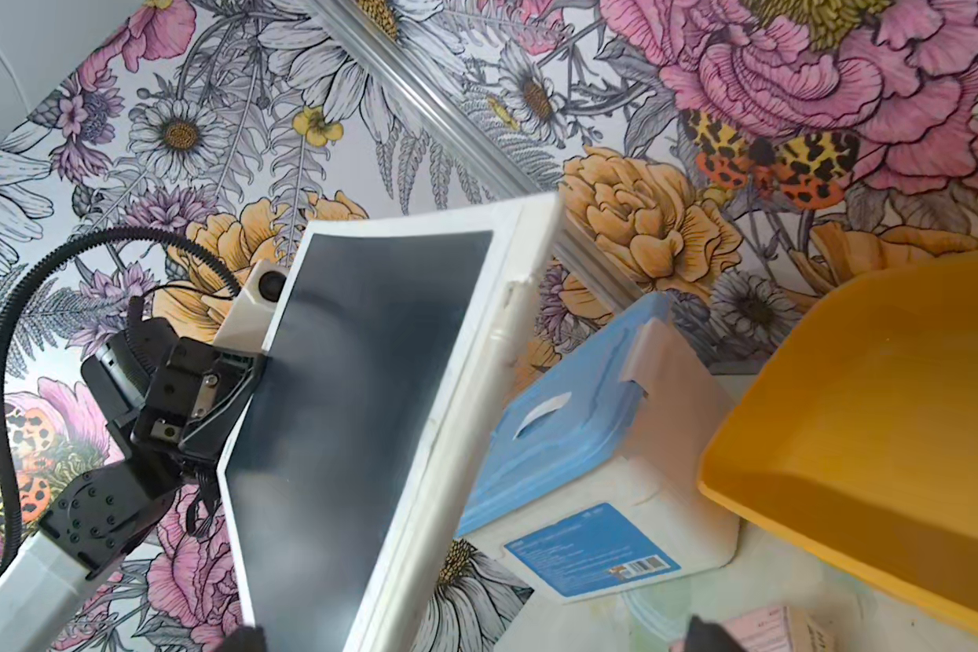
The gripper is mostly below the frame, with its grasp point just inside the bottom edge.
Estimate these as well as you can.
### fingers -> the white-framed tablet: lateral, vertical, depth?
2.3cm left, 2.6cm up, 9.1cm forward

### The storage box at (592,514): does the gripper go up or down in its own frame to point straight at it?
down

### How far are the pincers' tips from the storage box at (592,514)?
44.4cm

